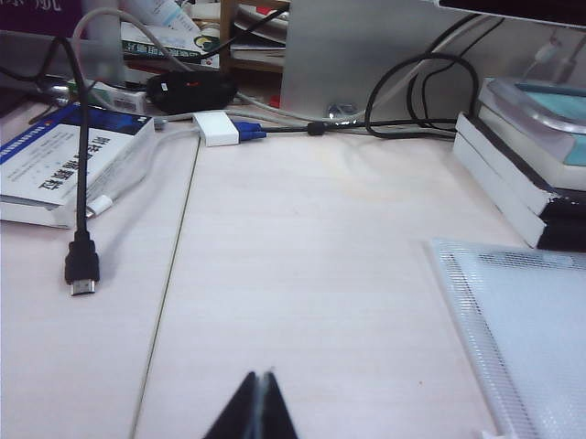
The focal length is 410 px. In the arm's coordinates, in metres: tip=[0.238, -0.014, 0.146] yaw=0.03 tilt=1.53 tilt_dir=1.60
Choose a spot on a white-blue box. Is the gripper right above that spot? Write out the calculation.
White-blue box: pixel (55, 174)
Spot straight below the gripper: below the picture
Gap right in the picture ≈ -0.185 m
Gap up in the picture ≈ 0.242 m
Picture right, in the arm's axes = (cos(yaw), sin(yaw)) = (cos(0.03), sin(0.03)) = (1.000, 0.030)
Picture up, in the arm's axes = (-sin(yaw), cos(yaw)) = (-0.030, 1.000)
Move = gap right · picture right + gap up · picture up = -0.185 · (1.000, 0.030) + 0.242 · (-0.030, 1.000) = (-0.192, 0.236) m
Goal = tip + move = (0.238, -0.014) + (-0.192, 0.236) = (0.046, 0.222) m
Distance to move = √((-0.192)² + 0.236²) = 0.304 m
Lined up (within 0.02 m)? 0.304 ≥ 0.02, so no
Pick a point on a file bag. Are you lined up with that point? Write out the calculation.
File bag: pixel (531, 338)
Spot straight below the gripper: below the picture
Gap right in the picture ≈ 0.181 m
Gap up in the picture ≈ 0.147 m
Picture right, in the arm's axes = (cos(yaw), sin(yaw)) = (cos(0.03), sin(0.03)) = (1.000, 0.030)
Picture up, in the arm's axes = (-sin(yaw), cos(yaw)) = (-0.030, 1.000)
Move = gap right · picture right + gap up · picture up = 0.181 · (1.000, 0.030) + 0.147 · (-0.030, 1.000) = (0.177, 0.152) m
Goal = tip + move = (0.238, -0.014) + (0.177, 0.152) = (0.415, 0.138) m
Distance to move = √(0.177² + 0.152²) = 0.233 m
Lined up (within 0.02 m)? 0.233 ≥ 0.02, so no
